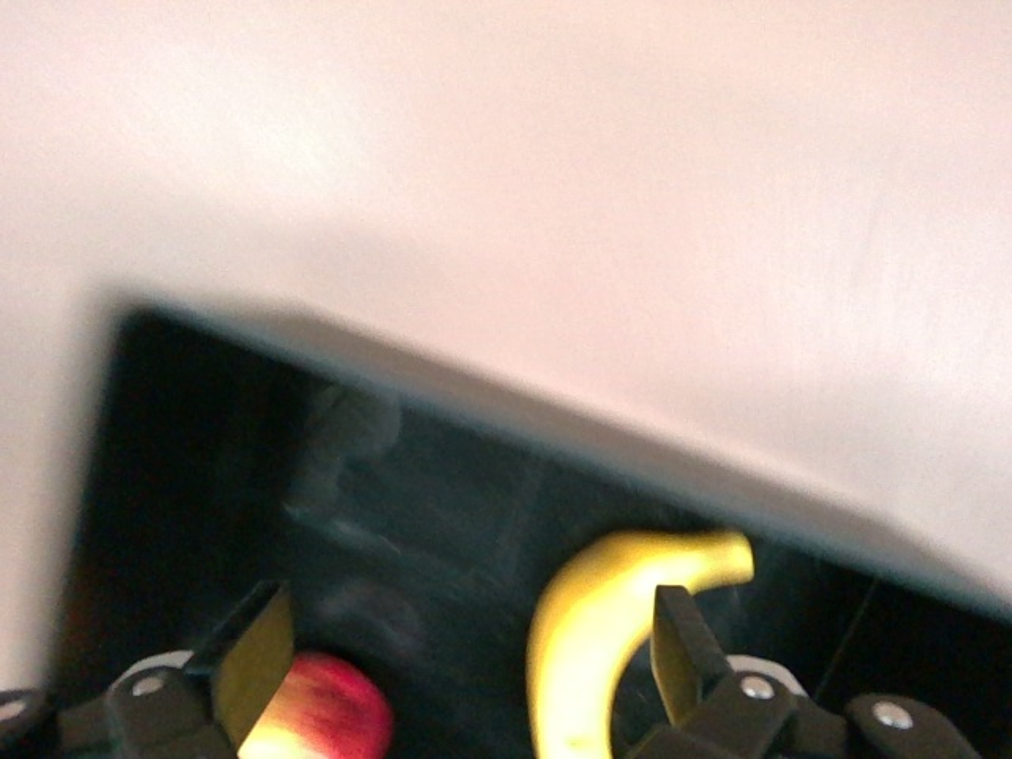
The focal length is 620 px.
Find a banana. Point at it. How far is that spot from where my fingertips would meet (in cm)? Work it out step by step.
Where the fingertips would meet: pixel (472, 618), depth ≈ 16.4 cm
Banana: pixel (595, 607), depth ≈ 24.8 cm
Forward = object depth - fingertip depth = 24.8 - 16.4 = 8.4 cm
Right of the fingertips ≈ 4.5 cm
Down from the fingertips ≈ 2.8 cm
Straight-line distance = √(forward² + right² + down²) = √(8.4² + 4.5² + 2.8²) = 9.9 cm
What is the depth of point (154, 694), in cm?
10.2
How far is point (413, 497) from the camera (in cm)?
28.6
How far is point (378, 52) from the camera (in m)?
0.255
